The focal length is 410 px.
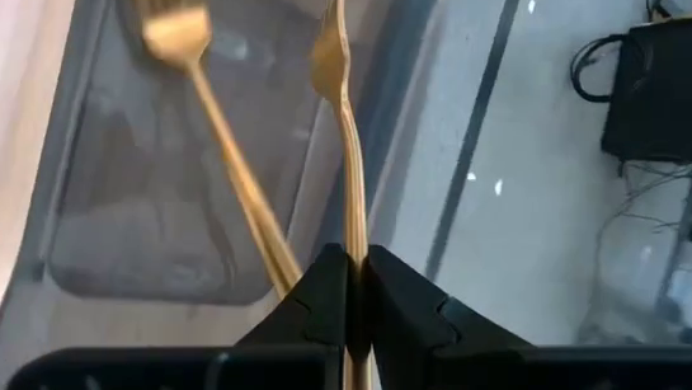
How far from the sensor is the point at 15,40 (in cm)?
16.3

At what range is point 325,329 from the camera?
0.207 feet

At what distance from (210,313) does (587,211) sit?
212.7cm

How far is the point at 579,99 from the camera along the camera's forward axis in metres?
1.801

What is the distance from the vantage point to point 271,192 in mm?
236

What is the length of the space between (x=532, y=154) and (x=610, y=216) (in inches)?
28.91

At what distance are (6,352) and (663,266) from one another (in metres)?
2.705

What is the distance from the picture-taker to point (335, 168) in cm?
25.6

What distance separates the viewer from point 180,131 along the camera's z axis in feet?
0.668

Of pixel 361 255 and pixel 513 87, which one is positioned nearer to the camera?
pixel 361 255

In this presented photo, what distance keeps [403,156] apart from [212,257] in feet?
0.418

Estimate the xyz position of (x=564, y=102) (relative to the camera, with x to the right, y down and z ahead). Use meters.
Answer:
(0.904, -0.385, 1.749)

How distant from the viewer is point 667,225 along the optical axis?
216.3cm

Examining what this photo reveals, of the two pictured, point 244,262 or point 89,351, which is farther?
point 244,262

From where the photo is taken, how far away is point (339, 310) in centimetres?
7.0

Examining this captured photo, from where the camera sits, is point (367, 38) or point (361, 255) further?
point (367, 38)

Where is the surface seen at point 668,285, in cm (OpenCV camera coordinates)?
(165.1, 46.2, 220.1)

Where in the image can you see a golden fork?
[349,149]
